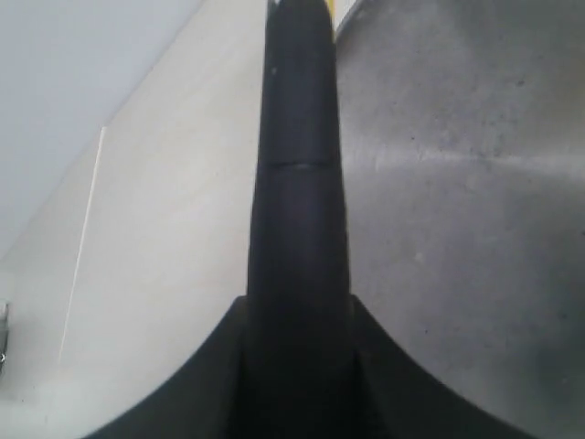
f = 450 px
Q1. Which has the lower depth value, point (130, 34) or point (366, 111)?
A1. Point (366, 111).

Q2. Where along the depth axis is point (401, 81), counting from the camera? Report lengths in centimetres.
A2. 18.9 centimeters.

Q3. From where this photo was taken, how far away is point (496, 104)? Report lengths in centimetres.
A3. 15.6 centimeters.

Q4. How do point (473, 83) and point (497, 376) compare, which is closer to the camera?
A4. Point (497, 376).

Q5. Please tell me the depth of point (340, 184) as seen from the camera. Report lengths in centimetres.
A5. 9.4 centimeters.

